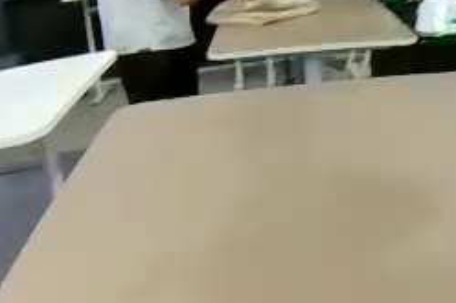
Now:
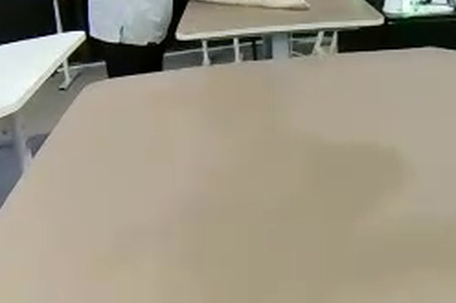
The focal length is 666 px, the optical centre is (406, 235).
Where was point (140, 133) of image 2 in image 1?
[168, 160]
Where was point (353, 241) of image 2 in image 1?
[382, 279]
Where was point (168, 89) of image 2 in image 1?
[196, 114]
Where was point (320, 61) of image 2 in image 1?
[351, 86]
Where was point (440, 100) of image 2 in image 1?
out of view
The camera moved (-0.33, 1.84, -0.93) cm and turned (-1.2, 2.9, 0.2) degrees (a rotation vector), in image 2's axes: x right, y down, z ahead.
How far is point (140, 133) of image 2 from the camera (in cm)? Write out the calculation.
Same point in image 1: (168, 160)
Lens distortion: too large to triangulate
Estimated depth: about 74.0 cm
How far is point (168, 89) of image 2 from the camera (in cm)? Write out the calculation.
Same point in image 1: (196, 114)
Lens distortion: too large to triangulate
Estimated depth: about 88.8 cm
